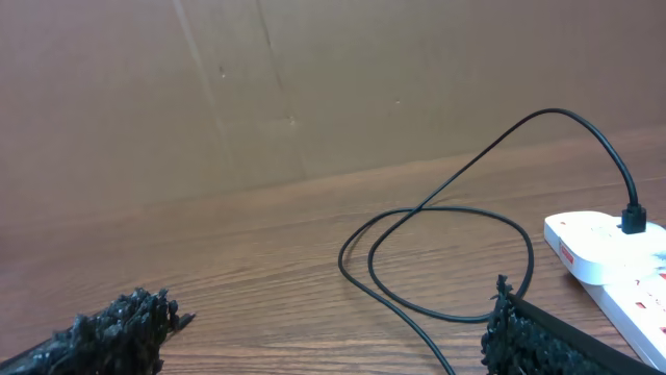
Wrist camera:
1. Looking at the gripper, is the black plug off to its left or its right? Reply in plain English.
Easy: right.
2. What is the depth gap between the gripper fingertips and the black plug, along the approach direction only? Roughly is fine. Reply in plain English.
About 0.15 meters.
